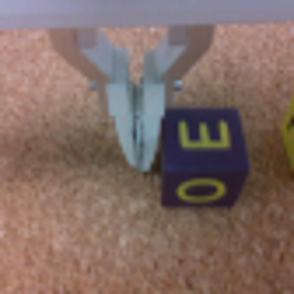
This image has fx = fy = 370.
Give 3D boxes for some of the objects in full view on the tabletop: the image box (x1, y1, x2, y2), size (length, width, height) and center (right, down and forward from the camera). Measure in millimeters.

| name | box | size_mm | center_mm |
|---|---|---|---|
| purple letter cube | [161, 108, 248, 206] | [35, 34, 35] | [24, 6, 172] |

